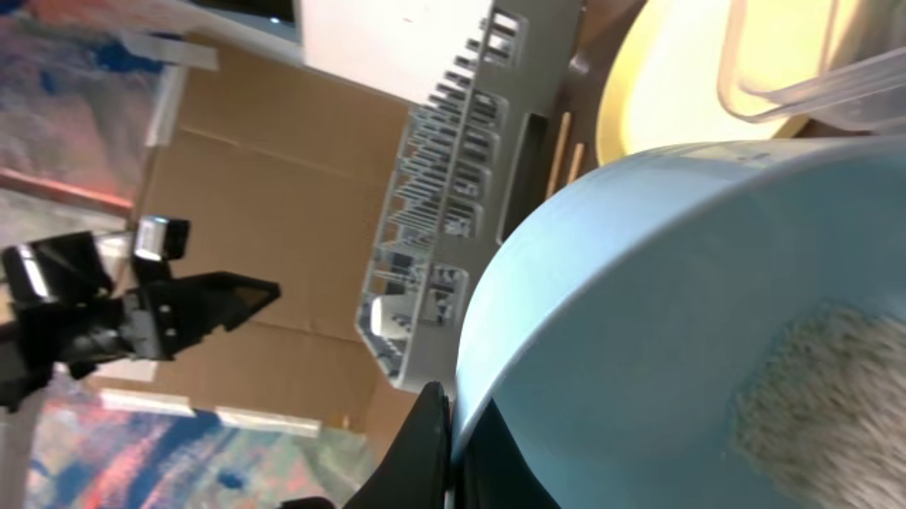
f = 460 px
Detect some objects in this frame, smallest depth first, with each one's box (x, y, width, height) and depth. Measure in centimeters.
- yellow plate: [596, 0, 211, 165], 32.3 cm
- gray dish rack: [357, 0, 225, 392], 46.8 cm
- brown cardboard sheet: [365, 373, 53, 85], 89.5 cm
- brown cardboard sheet: [98, 322, 279, 109], 104.5 cm
- brown cardboard sheet: [146, 131, 236, 210], 107.6 cm
- brown cardboard sheet: [180, 41, 228, 146], 107.7 cm

